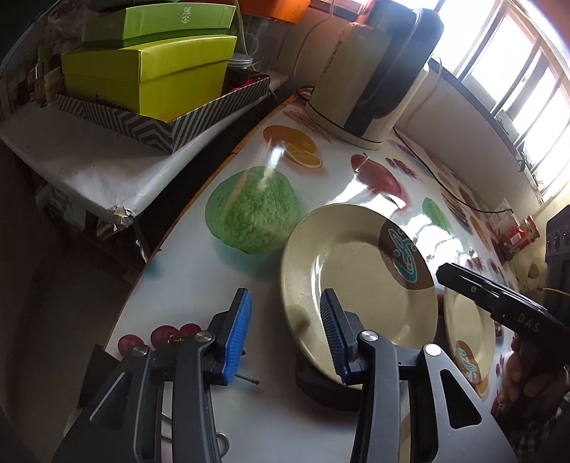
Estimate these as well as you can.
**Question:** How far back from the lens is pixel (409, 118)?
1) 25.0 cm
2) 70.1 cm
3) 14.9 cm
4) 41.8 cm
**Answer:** 4

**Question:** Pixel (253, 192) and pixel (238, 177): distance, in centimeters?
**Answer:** 2.0 cm

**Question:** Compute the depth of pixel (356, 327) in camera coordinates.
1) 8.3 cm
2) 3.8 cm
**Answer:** 1

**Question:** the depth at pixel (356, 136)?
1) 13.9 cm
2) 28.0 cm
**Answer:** 2

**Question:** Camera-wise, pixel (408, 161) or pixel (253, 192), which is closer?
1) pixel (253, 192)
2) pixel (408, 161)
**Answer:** 1

